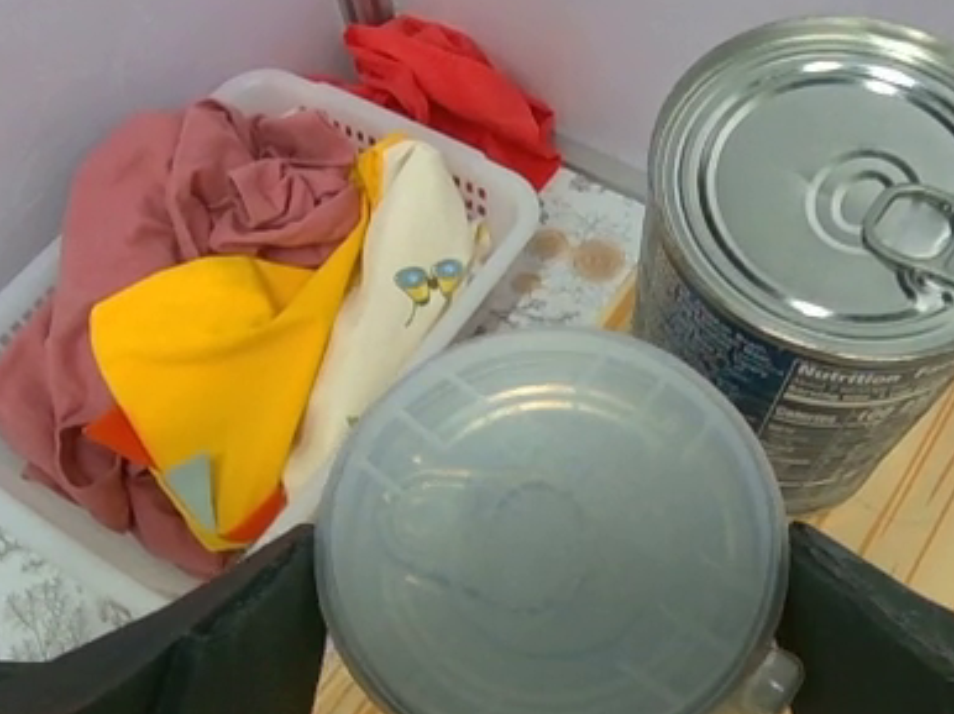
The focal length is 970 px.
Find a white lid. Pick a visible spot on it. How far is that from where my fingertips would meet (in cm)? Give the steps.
Where the fingertips would meet: at (550, 537), depth ≈ 14.9 cm
White lid: at (554, 529), depth ≈ 13.0 cm
Ahead = object depth - fingertip depth = 13.0 - 14.9 = -1.9 cm
Right of the fingertips ≈ 0.1 cm
Down from the fingertips ≈ -0.3 cm
Straight-line distance = √(ahead² + right² + down²) = √((-1.9)² + 0.1² + (-0.3)²) = 1.9 cm
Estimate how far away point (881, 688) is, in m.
0.100
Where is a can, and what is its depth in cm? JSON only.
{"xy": [861, 201], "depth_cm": 19.8}
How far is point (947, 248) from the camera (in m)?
0.192
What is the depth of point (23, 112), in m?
0.592
